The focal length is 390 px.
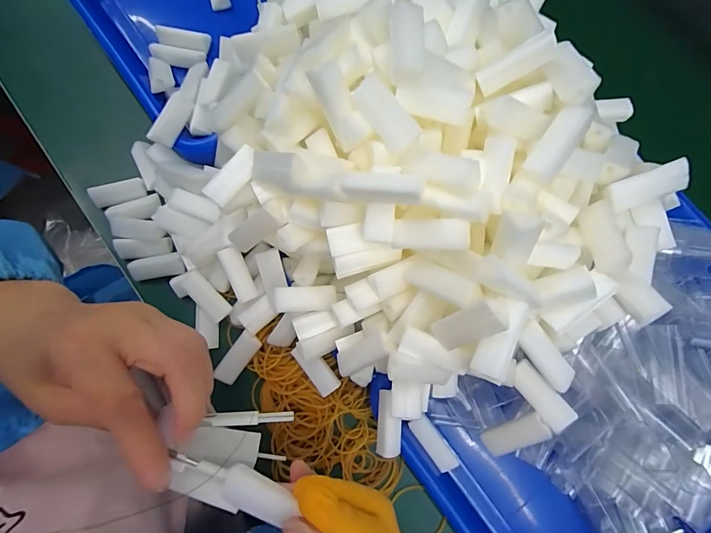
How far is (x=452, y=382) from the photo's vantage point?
0.293 m

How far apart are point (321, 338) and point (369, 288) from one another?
6.5 centimetres

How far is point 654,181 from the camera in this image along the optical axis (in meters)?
0.252

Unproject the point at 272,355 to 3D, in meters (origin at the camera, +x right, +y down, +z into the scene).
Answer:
(-0.069, 0.074, 0.328)

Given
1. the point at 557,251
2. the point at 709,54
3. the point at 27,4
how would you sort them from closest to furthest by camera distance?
the point at 557,251 < the point at 27,4 < the point at 709,54

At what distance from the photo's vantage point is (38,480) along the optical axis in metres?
0.219

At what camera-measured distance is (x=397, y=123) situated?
0.233 m

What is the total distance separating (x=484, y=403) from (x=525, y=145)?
0.197 metres

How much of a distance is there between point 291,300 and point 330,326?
0.038 m

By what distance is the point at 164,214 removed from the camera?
0.327 m

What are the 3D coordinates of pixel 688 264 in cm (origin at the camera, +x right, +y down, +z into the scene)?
(28.2, -0.1, 33.0)

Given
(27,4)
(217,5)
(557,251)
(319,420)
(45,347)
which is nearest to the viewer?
(45,347)

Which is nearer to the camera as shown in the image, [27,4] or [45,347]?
[45,347]

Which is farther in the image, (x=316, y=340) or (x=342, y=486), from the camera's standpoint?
(x=316, y=340)

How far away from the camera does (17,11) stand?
54.1cm

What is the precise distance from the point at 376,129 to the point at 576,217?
0.487 ft

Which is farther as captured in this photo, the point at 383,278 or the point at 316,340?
the point at 316,340

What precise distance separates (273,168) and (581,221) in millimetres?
207

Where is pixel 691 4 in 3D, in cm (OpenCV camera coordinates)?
(89.7, -70.0, 103.7)

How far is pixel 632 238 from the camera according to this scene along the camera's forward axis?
0.839 ft

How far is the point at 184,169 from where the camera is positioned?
1.063 feet

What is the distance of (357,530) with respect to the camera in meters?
0.185

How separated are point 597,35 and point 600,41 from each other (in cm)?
1.8
